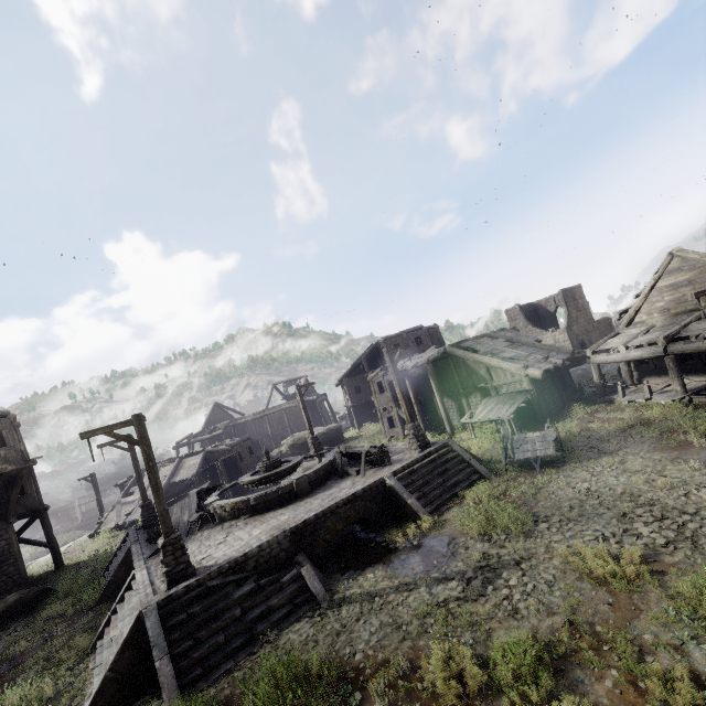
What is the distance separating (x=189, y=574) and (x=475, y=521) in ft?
27.6

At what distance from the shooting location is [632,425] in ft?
48.8

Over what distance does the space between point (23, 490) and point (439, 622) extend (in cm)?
2540

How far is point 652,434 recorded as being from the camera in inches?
516

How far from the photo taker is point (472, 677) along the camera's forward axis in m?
5.83

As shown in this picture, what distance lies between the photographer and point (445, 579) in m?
8.67

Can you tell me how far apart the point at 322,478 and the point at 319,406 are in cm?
2741

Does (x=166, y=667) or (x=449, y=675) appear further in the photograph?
(x=166, y=667)

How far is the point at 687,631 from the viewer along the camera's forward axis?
552 cm

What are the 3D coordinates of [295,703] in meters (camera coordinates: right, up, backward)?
(-1.01, -6.09, -6.14)

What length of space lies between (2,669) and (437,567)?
567 inches

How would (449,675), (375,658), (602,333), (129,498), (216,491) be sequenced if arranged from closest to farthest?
1. (449,675)
2. (375,658)
3. (216,491)
4. (129,498)
5. (602,333)

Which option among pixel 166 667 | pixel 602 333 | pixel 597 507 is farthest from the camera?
pixel 602 333

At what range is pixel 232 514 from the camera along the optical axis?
14164 mm

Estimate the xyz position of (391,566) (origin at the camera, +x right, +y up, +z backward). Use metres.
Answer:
(1.08, -6.07, -10.04)

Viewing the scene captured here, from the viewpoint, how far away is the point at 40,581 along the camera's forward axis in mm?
20062

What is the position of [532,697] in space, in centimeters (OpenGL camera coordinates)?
(264, -508, -521)

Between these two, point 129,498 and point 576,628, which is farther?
point 129,498

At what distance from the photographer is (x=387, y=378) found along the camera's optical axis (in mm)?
26609

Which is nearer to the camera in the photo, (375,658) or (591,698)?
(591,698)

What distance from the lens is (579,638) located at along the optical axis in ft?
19.7

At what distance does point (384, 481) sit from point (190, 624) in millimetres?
7126

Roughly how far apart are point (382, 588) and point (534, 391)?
14929 millimetres
